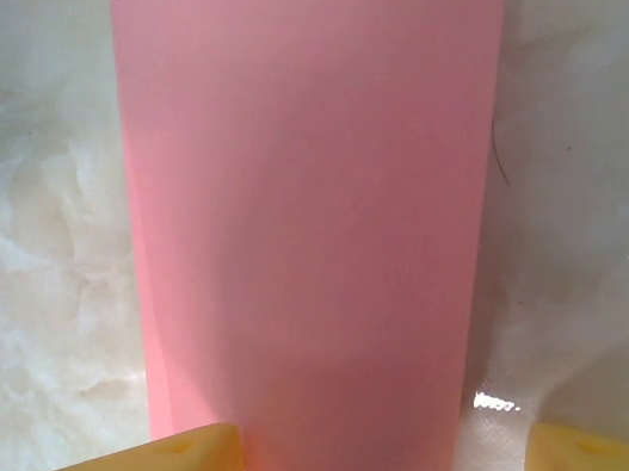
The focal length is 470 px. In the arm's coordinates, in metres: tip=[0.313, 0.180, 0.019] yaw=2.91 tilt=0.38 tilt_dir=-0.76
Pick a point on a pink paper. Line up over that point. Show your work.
Pink paper: pixel (306, 115)
Going straight down, the gripper lands at: (395, 427)
Error right in the picture ≈ -0.017 m
Error up in the picture ≈ 0.064 m
Picture right, in the arm's axes = (cos(yaw), sin(yaw)) = (cos(2.91), sin(2.91)) = (-0.973, 0.230)
Picture up, in the arm's axes = (-sin(yaw), cos(yaw)) = (-0.230, -0.973)
Move = error right × picture right + error up × picture up = -0.017 × (-0.973, 0.230) + 0.064 × (-0.230, -0.973) = (0.002, -0.066) m
New position = tip + move = (0.313, 0.180) + (0.002, -0.066) = (0.315, 0.114) m
Length of the move = √(0.002² + (-0.066)²) = 0.066 m
Lined up before moving (within 0.02 m)? 0.066 ≥ 0.02, so no
